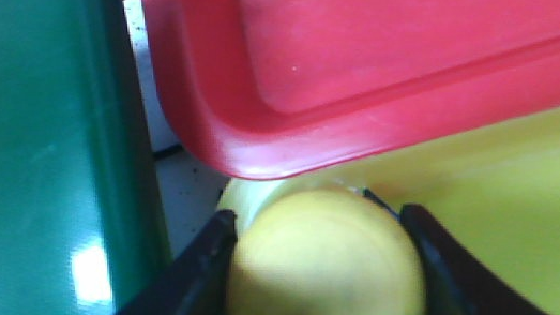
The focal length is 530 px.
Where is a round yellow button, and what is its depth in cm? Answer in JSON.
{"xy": [326, 289], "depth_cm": 8.7}
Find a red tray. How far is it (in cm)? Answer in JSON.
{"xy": [426, 0], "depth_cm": 18.3}
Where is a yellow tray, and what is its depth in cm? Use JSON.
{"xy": [555, 214], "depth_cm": 16.3}
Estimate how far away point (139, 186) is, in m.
0.128
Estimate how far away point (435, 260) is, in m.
0.088
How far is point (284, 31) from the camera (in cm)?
19.2
